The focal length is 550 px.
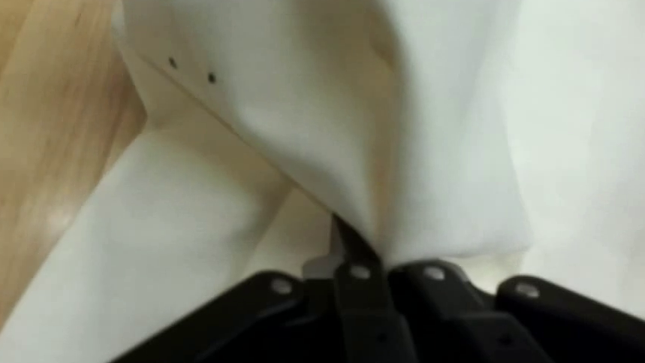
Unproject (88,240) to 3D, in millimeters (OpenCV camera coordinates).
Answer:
(-85, 22, 194)

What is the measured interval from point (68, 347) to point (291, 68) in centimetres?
12.0

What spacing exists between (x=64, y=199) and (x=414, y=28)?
6.14 inches

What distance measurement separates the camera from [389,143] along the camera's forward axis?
145 mm

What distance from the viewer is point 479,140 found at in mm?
149

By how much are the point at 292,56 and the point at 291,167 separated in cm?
3.1

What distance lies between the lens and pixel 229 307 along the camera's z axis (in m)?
0.109

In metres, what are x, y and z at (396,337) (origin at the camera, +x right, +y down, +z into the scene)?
(0.013, 0.027, 0.097)

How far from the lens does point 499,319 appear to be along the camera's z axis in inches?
4.15

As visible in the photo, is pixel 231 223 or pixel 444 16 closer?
pixel 444 16

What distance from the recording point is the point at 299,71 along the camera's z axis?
6.00 inches

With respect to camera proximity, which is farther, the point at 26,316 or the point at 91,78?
the point at 91,78

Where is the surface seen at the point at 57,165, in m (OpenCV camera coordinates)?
(-0.110, -0.007, 0.219)

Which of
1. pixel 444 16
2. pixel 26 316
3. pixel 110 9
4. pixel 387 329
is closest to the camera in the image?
pixel 387 329

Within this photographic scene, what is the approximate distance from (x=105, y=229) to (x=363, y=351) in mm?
135

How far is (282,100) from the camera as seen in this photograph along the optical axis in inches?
6.09

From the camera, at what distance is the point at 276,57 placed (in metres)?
0.153

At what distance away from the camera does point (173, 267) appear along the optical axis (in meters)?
0.194

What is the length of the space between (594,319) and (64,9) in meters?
0.234

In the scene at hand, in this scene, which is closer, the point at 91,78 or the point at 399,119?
the point at 399,119

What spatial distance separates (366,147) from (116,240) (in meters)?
0.103

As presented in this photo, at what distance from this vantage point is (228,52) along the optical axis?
0.154m

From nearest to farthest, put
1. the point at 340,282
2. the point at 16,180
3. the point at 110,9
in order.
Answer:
the point at 340,282 < the point at 16,180 < the point at 110,9
